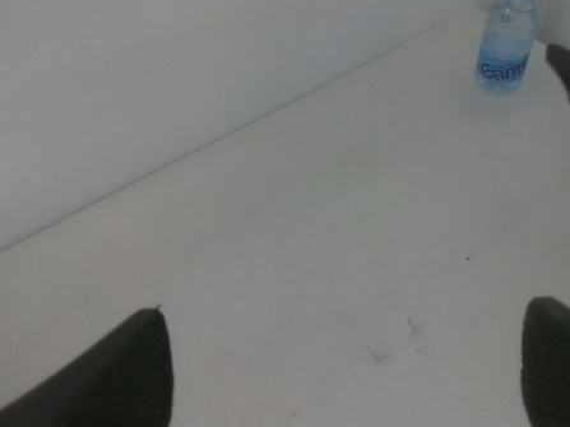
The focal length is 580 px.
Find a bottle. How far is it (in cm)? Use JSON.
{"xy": [508, 45], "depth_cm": 73.0}
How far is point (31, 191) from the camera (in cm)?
64.5
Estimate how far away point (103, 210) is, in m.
0.702
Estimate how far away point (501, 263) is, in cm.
62.1
